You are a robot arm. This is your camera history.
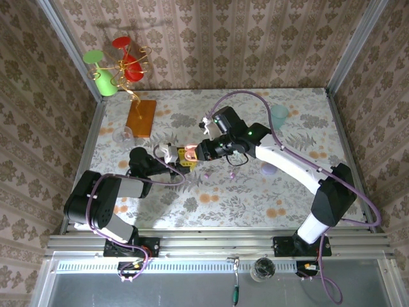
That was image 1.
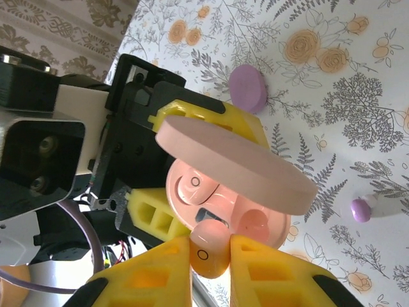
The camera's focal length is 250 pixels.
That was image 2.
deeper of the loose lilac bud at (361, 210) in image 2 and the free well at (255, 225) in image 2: loose lilac bud
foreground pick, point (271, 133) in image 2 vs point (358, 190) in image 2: point (358, 190) in image 2
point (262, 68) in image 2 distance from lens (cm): 32
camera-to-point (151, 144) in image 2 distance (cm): 16
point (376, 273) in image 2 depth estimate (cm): 23
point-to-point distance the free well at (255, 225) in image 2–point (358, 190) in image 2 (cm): 19
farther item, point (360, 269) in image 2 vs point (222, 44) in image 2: point (222, 44) in image 2
